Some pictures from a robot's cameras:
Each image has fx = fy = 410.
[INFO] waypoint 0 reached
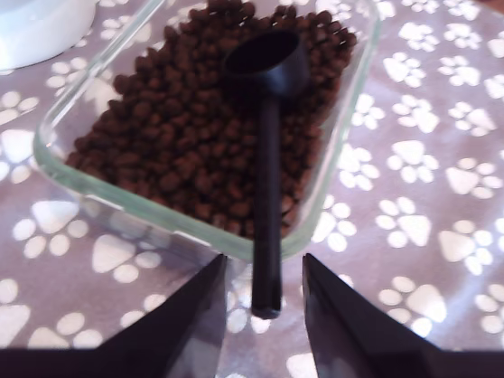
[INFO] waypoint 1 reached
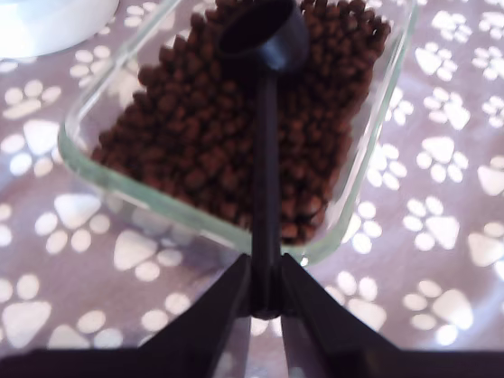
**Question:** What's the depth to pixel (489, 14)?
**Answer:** 12.8in

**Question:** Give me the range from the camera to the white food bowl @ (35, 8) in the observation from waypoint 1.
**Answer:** 9.2in

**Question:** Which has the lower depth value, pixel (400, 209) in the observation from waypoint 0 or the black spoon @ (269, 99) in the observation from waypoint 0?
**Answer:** the black spoon @ (269, 99) in the observation from waypoint 0

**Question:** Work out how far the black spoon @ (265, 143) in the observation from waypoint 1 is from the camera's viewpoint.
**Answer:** 6.1in

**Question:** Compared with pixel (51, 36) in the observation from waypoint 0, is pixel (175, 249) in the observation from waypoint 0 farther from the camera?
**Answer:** nope

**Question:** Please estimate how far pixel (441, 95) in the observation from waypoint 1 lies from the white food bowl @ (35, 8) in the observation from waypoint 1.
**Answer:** 10.2in

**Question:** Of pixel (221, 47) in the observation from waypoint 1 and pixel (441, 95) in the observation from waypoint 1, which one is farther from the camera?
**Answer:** pixel (441, 95) in the observation from waypoint 1

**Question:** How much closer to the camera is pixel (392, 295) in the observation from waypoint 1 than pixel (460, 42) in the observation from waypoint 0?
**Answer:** 5.0in

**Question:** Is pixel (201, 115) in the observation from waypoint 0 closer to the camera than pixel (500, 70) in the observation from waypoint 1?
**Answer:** yep

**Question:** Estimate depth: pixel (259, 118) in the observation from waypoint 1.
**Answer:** 6.6in

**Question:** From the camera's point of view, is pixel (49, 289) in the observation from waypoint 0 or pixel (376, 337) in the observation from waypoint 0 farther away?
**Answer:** pixel (49, 289) in the observation from waypoint 0

